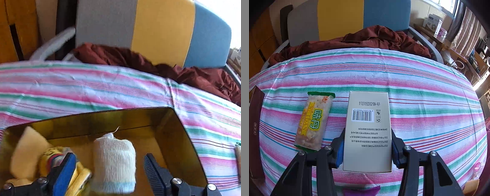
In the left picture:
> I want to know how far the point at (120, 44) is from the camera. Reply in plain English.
From where the picture was taken, the point at (120, 44) is about 0.775 m away.
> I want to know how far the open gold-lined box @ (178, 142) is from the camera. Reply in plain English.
From where the picture was taken, the open gold-lined box @ (178, 142) is about 0.170 m away.
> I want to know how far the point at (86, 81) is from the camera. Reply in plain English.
From where the picture was taken, the point at (86, 81) is about 0.293 m away.
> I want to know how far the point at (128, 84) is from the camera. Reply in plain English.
From where the picture was taken, the point at (128, 84) is about 0.298 m away.
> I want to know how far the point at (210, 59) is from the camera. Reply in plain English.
From where the picture was taken, the point at (210, 59) is about 0.733 m away.
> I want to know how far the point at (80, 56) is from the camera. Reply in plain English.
From where the picture was taken, the point at (80, 56) is about 0.385 m away.
